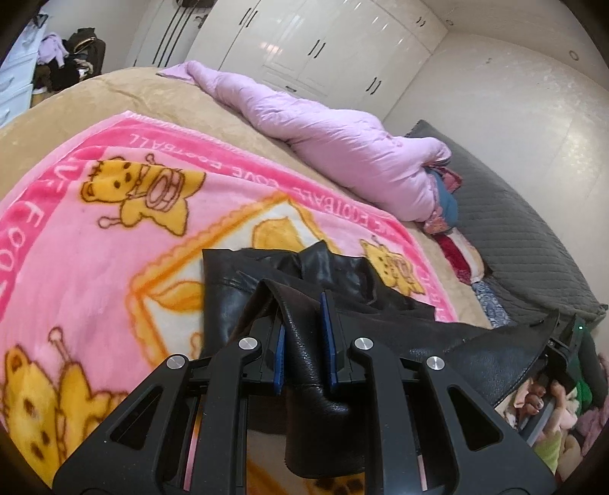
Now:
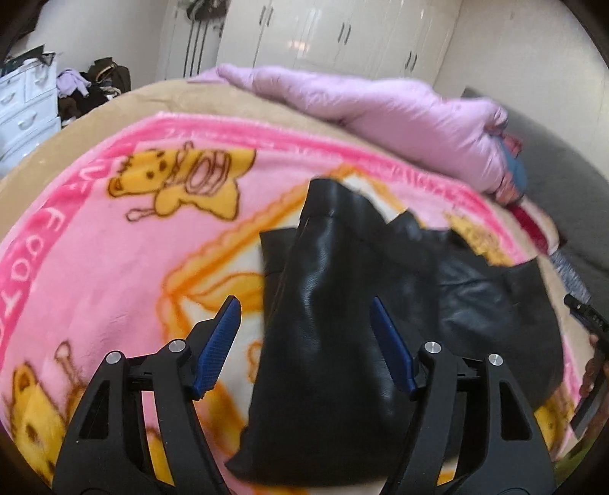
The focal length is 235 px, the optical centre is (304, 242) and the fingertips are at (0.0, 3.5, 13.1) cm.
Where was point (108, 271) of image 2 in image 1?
[86, 269]
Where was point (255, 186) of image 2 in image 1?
[202, 206]
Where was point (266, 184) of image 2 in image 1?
[210, 205]
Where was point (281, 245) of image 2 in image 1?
[218, 262]
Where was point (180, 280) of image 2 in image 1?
[143, 282]
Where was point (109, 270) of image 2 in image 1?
[87, 269]
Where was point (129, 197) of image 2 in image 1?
[99, 204]
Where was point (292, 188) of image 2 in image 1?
[231, 212]
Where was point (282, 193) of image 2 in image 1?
[222, 215]
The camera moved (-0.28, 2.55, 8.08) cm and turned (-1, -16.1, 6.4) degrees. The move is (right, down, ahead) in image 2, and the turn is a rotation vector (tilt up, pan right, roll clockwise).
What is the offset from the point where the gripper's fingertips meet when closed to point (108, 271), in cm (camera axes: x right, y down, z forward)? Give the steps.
Same point in image 1: (86, 269)
Lens distortion: too large to triangulate
Depth: about 16.0 cm
Right of the camera: about -18.1 cm
Down from the camera: about 2.6 cm
From the fingertips = (right, down, depth) - fingertips = (-18.1, 2.6, 16.0) - (0.0, 3.5, 13.1) = (-18.1, -0.9, 2.9) cm
Between the fingers? no
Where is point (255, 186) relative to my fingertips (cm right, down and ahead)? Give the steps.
Same point in image 1: (202, 206)
Lens distortion: small
Corrected for the turn = (202, 206) rotated by (1, 16.1, -6.4) degrees = (270, 212)
Disparity in y = 212 - 186 = 26 px
Pixels from centre = 212 - 242 = -30 px
Depth = (focal length * move down - pixels from centre * move ahead) / disparity = (235 * 2.55 - (-30) * 8.08) / 26 = (599.25 - (-242.4)) / 26 = 841.65 / 26 = 32.4 cm
Right of the camera: about -6.9 cm
Down from the camera: about -8.1 cm
From the fingertips = (right, down, depth) - fingertips = (-6.9, -8.1, 32.4) - (0.0, 3.5, 13.1) = (-6.9, -11.6, 19.3) cm
Between the fingers? no
